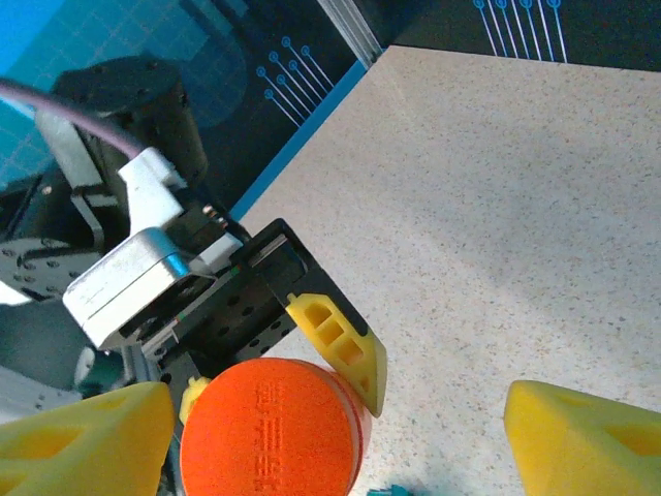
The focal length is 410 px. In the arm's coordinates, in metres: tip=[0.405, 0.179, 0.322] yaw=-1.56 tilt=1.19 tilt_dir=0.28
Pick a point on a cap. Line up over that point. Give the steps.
Cap: pixel (270, 429)
Spot straight below the gripper: below the image
Offset right in the image ≈ -0.028 m
Offset up in the image ≈ -0.001 m
Image right, in the arm's axes = (cos(yaw), sin(yaw)) = (cos(-1.56), sin(-1.56)) = (0.011, -1.000)
Image up, in the arm's axes = (-sin(yaw), cos(yaw)) = (1.000, 0.011)
Move = offset right · image right + offset up · image up = -0.028 · (0.011, -1.000) + (-0.001) · (1.000, 0.011) = (-0.001, 0.028) m
New position = tip + move = (0.405, 0.179) + (-0.001, 0.028) = (0.404, 0.207) m
Length of the move = √((-0.001)² + 0.028²) = 0.028 m
Already lined up (within 0.02 m)? 0.028 ≥ 0.02, so no
